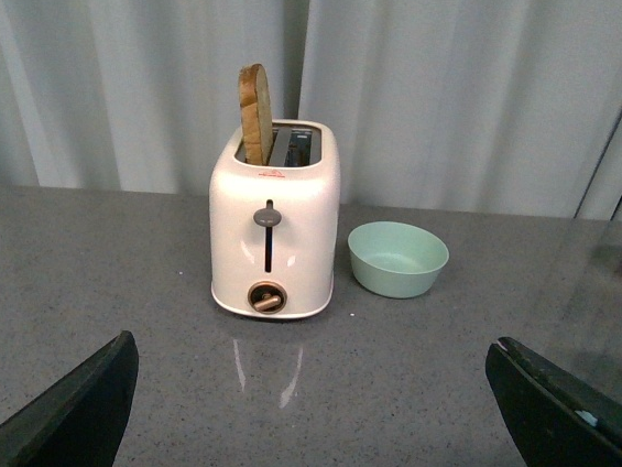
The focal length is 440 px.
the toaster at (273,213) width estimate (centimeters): 12.1
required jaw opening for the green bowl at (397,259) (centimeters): 11.5
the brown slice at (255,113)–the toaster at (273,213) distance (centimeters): 11.7
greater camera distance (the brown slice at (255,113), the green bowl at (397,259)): green bowl
